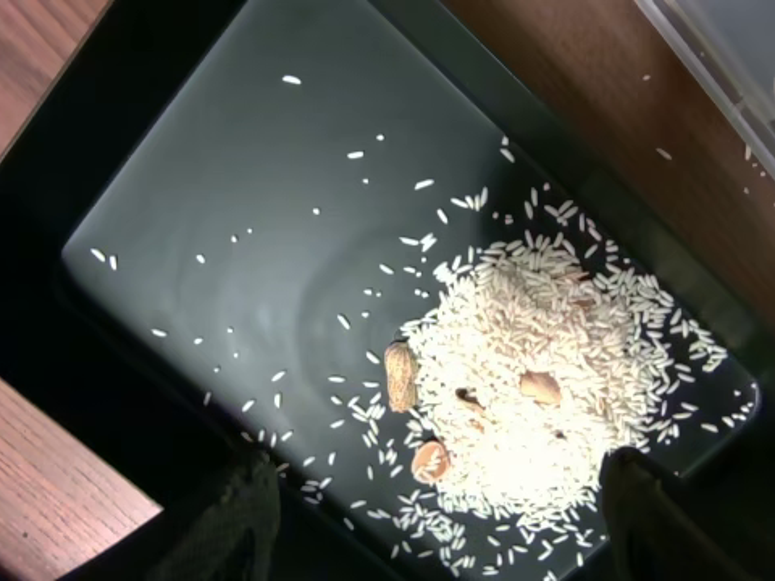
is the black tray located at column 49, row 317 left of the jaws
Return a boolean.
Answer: true
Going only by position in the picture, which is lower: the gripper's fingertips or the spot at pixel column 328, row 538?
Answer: the spot at pixel column 328, row 538
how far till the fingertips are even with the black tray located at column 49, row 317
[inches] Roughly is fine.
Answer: 4
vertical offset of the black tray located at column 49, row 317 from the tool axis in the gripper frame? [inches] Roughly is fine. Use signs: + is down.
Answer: 1
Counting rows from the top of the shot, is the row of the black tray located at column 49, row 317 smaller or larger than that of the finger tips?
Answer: smaller
